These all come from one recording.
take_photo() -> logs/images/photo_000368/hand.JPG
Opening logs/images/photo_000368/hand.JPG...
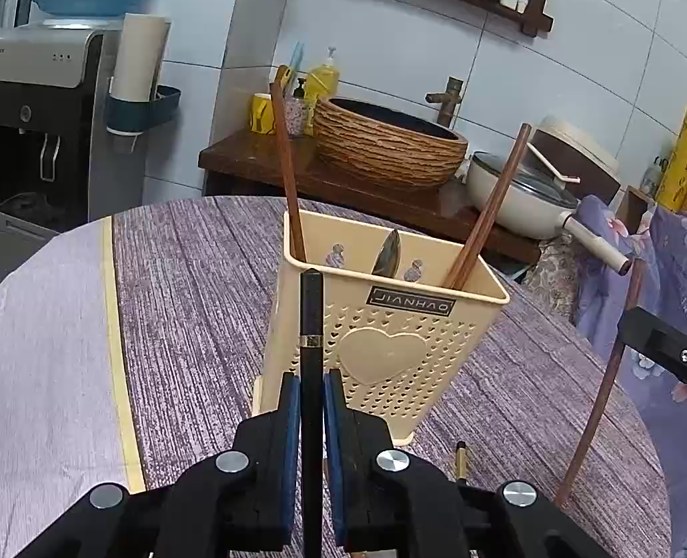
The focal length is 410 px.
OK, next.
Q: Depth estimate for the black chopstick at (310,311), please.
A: 0.113 metres
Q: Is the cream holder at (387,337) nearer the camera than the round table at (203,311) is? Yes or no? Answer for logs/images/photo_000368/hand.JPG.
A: yes
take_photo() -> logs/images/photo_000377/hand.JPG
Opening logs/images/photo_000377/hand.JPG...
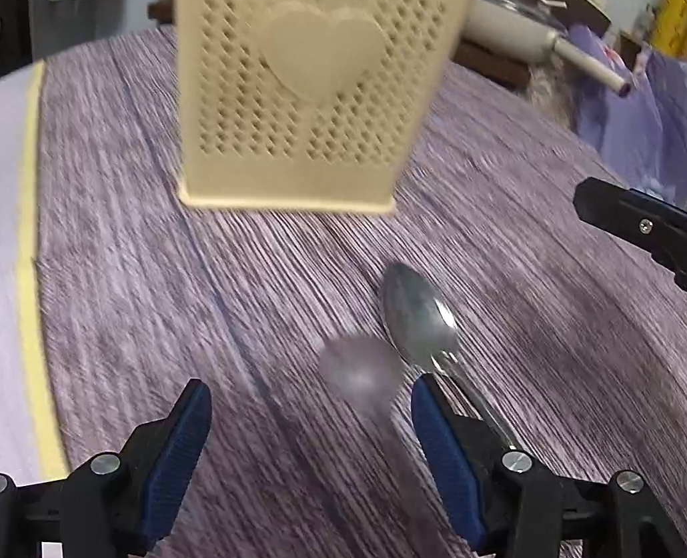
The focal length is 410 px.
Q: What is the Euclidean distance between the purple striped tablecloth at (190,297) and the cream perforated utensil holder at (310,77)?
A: 0.118 metres
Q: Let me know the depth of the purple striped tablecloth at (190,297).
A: 0.181 metres
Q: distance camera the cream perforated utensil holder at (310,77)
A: 0.175 metres
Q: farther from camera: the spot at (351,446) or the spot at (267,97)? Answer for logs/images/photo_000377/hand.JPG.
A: the spot at (267,97)
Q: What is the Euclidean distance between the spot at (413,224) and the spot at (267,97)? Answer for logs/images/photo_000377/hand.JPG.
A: 0.121 metres
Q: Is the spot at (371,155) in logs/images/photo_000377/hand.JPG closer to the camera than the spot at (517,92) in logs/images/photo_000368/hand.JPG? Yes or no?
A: yes
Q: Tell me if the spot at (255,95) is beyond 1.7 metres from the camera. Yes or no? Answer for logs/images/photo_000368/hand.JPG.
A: no
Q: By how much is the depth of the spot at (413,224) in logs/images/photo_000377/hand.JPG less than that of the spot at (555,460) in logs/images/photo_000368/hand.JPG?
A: 0.084 metres
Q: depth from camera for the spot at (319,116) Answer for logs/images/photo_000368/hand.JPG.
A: 0.895 metres
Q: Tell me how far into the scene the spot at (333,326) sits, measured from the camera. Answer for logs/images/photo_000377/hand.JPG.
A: 0.189 metres
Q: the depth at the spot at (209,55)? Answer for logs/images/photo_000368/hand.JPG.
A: 0.769 metres
